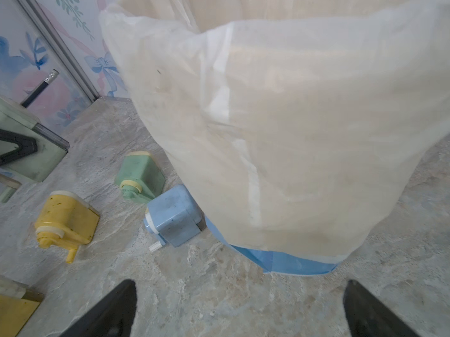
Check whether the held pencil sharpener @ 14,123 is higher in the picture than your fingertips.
Yes.

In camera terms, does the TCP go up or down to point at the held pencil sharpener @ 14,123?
Go up to aim at the held pencil sharpener @ 14,123.

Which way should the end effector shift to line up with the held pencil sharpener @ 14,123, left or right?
Left, as far as I can tell.

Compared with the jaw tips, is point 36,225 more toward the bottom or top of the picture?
Point 36,225 is closer to the top edge than the jaw tips.

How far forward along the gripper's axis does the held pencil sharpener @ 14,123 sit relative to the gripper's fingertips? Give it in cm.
17.0 centimeters from the fingertips.

